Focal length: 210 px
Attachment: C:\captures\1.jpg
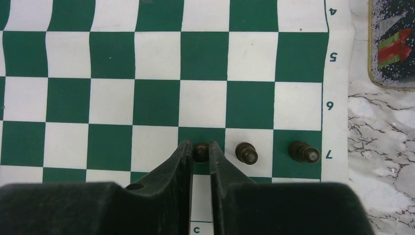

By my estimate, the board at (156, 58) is 17.0 centimetres from the camera.
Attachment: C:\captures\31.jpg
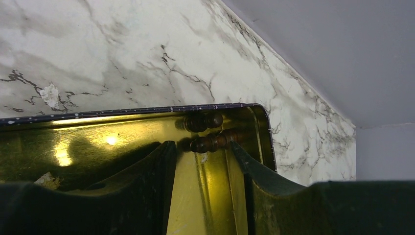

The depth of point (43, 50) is 11.6 centimetres.
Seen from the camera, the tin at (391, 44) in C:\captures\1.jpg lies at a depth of 14.1 centimetres.
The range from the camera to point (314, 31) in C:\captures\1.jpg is 16.3 centimetres.
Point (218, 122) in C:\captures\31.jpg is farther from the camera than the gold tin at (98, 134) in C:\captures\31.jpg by 2.6 centimetres.
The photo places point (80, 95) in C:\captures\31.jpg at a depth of 12.6 centimetres.
